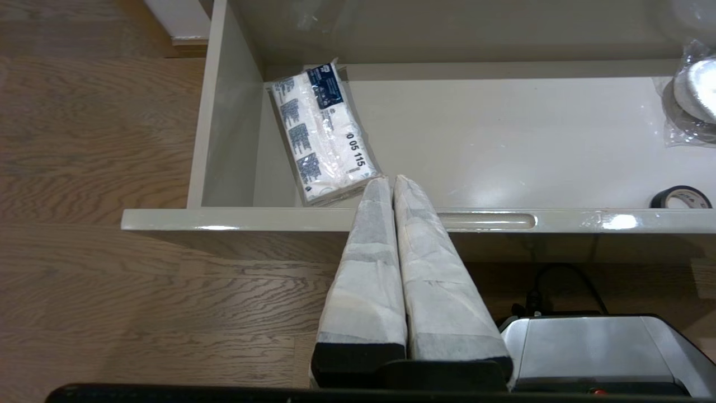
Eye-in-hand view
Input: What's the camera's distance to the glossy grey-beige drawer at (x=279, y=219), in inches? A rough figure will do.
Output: 12 in
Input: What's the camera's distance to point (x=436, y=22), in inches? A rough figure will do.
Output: 19 in
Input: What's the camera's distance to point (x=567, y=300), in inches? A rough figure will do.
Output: 33 in
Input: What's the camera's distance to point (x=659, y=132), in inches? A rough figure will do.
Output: 21 in
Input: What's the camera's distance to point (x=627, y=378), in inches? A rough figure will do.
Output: 23 in
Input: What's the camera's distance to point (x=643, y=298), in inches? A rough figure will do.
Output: 32 in
